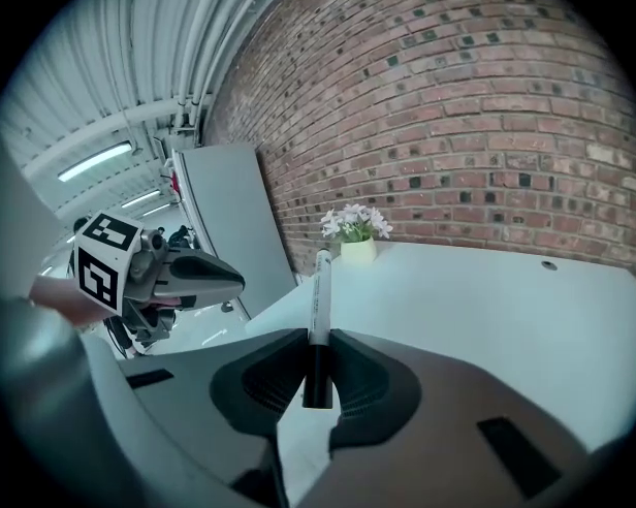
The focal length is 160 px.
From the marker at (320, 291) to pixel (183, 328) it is 245.1cm.
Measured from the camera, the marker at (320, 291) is 11.6cm away.
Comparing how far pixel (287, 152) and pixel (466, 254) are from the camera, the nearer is pixel (466, 254).
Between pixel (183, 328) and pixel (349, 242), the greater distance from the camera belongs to pixel (183, 328).
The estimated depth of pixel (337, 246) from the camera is 94.8cm.
